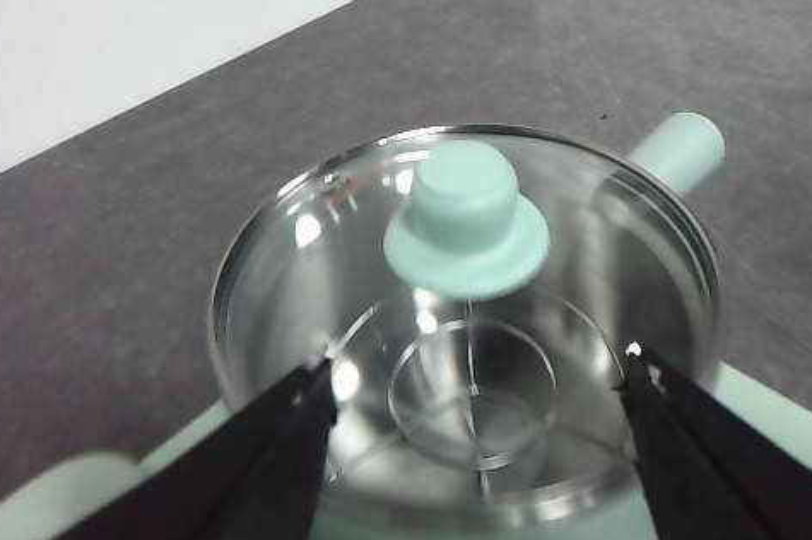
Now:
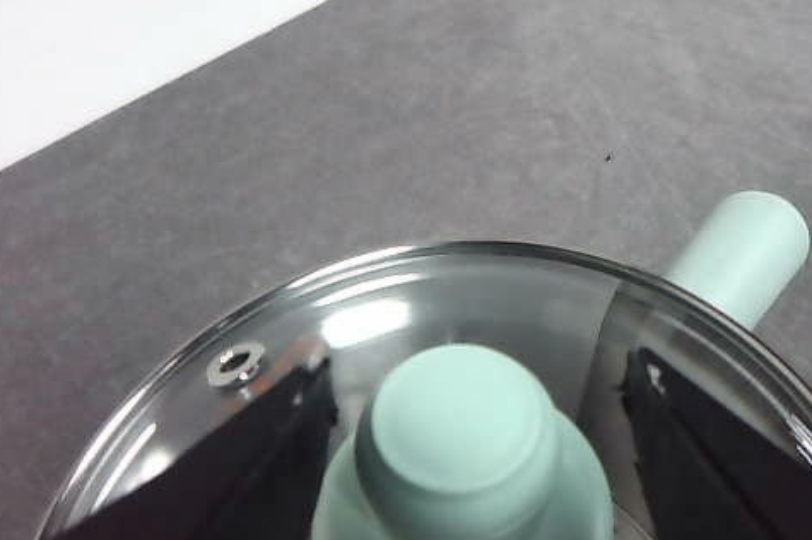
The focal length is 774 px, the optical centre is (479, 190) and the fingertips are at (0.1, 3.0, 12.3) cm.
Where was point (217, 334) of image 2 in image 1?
[323, 168]
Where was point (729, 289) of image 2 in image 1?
[662, 170]
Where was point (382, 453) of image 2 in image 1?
[422, 180]
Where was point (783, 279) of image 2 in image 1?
[706, 170]
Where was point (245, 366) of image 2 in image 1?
[338, 181]
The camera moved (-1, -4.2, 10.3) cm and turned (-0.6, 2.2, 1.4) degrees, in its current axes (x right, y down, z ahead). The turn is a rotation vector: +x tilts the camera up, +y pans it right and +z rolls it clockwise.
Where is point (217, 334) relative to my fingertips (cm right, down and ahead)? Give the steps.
In image 1: (323, 168)
Lens distortion: small
With the camera's turn undone = (323, 168) rotated by (0.6, -2.2, -1.4) degrees = (291, 164)
Shift in y = 164 - 334 = -170 px
Pixels from centre = 164 - 190 = -26 px
Depth = (focal length * move down - pixels from centre * move ahead) / shift = (774 * (-4.2) - (-26) * 10.3) / (-170) = (-3250.8 - (-267.8)) / (-170) = -2983 / (-170) = 17.5 cm
Right of the camera = (x - centre x) * depth / focal length = (217 - 479) * 17.5 / 774 = -5.9 cm
Down from the camera = (y - centre y) * depth / focal length = (334 - 190) * 17.5 / 774 = 3.3 cm
From the fingertips = (right, down, depth) - fingertips = (-5.9, 3.3, 17.5) - (0.1, 3.0, 12.3) = (-6.0, 0.3, 5.2) cm
Between the fingers? no
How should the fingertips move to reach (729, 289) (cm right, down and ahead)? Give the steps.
In image 1: (662, 170)
Lens distortion: small
With the camera's turn undone = (662, 170) rotated by (0.6, -2.2, -1.4) degrees = (630, 158)
Shift in y = 158 - 289 = -131 px
Pixels from centre = 158 - 190 = -32 px
Depth = (focal length * move down - pixels from centre * move ahead) / shift = (774 * (-4.2) - (-32) * 10.3) / (-131) = (-3250.8 - (-329.6)) / (-131) = -2921.2 / (-131) = 22.3 cm
Right of the camera = (x - centre x) * depth / focal length = (729 - 479) * 22.3 / 774 = 7.2 cm
Down from the camera = (y - centre y) * depth / focal length = (289 - 190) * 22.3 / 774 = 2.9 cm
From the fingertips = (right, down, depth) - fingertips = (7.2, 2.9, 22.3) - (0.1, 3.0, 12.3) = (7.1, -0.1, 10.0) cm
Between the fingers? no
